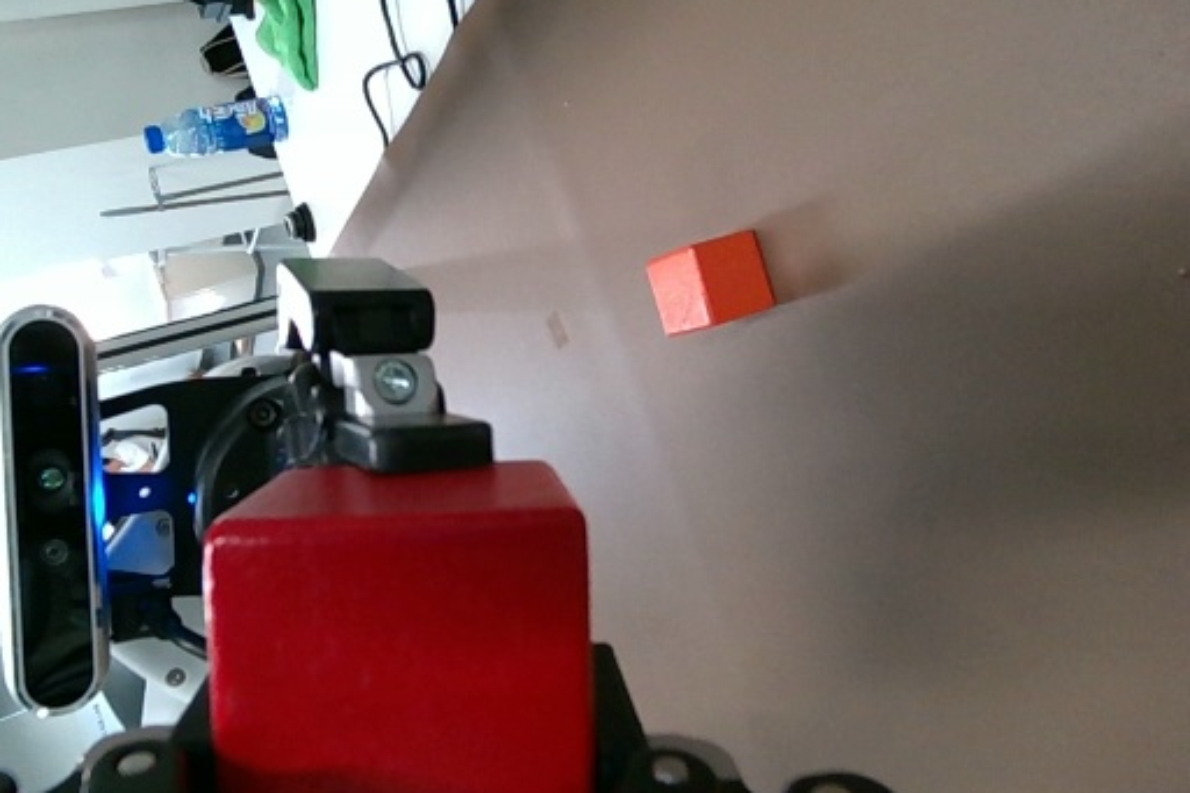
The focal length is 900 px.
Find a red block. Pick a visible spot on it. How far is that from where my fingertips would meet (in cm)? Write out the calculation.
Where the fingertips would meet: pixel (430, 689), depth ≈ 16.4 cm
Red block: pixel (398, 615), depth ≈ 11.3 cm
Forward = object depth − fingertip depth = 11.3 − 16.4 = -5.1 cm
Right of the fingertips ≈ -0.1 cm
Down from the fingertips ≈ -2.8 cm
Distance = √(forward² + right² + down²) = √((-5.1)² + (-0.1)² + (-2.8)²) = 5.8 cm
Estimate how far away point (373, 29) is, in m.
0.967
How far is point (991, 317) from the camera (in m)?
0.403
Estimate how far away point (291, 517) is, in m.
0.116
